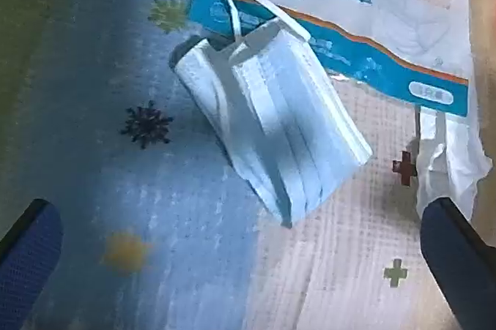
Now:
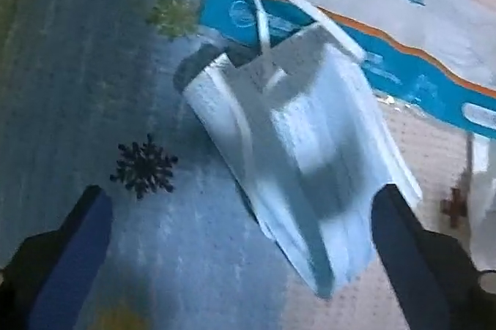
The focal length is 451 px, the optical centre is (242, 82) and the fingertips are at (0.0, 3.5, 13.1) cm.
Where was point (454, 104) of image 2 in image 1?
[401, 82]
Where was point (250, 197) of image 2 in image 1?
[227, 148]
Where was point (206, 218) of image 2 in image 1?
[194, 164]
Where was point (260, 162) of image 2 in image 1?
[234, 122]
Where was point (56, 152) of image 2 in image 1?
[82, 112]
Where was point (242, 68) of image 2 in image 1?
[220, 52]
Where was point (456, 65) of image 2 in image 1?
[402, 51]
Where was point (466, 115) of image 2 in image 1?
[412, 91]
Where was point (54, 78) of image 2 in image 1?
[80, 59]
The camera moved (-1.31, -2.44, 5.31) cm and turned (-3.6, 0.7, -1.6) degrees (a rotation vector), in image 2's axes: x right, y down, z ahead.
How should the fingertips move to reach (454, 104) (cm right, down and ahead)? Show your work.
Match in image 1: (401, 82)
Lens distortion: too large to triangulate
Depth ≈ 20.3 cm
Right of the camera ≈ 10.4 cm
Down from the camera ≈ 1.1 cm
Offset = (right, down, depth) - fingertips = (10.4, 1.1, 20.3) - (0.0, 3.5, 13.1) = (10.4, -2.4, 7.2) cm
Would the fingertips close on that exact spot? no
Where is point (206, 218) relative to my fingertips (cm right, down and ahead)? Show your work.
Match in image 1: (194, 164)
Lens distortion: small
Without the rotation = (194, 164) rotated by (3.6, -0.7, 1.6) degrees = (187, 134)
Shift in y = 134 - 218 = -84 px
Pixels from centre = 134 - 82 = 52 px
Depth = (focal length × move down - pixels from centre × move ahead) / shift = (451 × (-2.44) - 52 × 5.31) / (-84) = (-1100.44 - 276.12) / (-84) = -1376.56 / (-84) = 16.4 cm
Right of the camera ≈ -1.3 cm
Down from the camera ≈ 5.1 cm
Offset = (right, down, depth) - fingertips = (-1.3, 5.1, 16.4) - (0.0, 3.5, 13.1) = (-1.3, 1.6, 3.3) cm
Would the fingertips close on that exact spot? no
